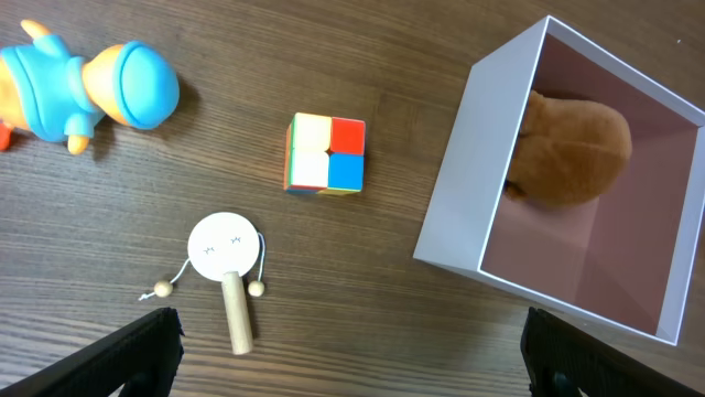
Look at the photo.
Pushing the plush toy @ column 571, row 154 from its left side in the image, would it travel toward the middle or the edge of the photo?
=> the edge
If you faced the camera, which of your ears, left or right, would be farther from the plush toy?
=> right
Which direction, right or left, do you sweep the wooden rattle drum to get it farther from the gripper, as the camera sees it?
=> left
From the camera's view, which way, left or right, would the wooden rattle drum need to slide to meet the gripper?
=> right
